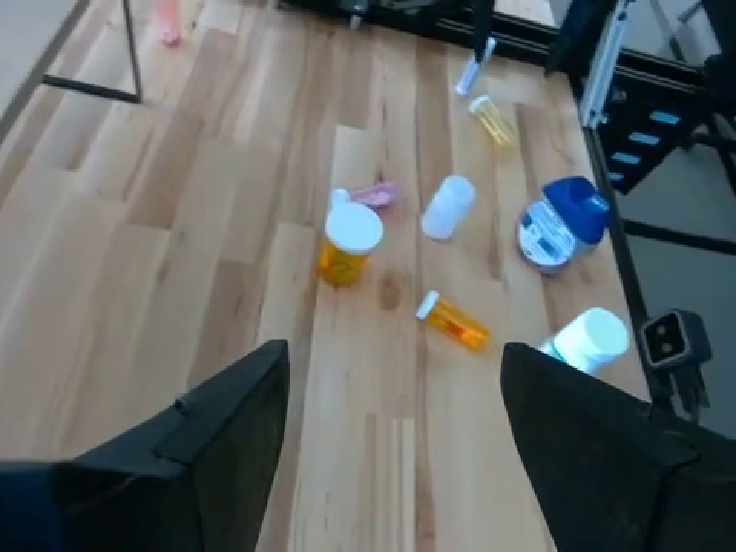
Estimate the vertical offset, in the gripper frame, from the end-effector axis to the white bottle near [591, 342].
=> 11 centimetres down
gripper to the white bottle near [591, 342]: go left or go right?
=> right
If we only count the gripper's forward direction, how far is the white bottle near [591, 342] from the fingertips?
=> around 23 centimetres
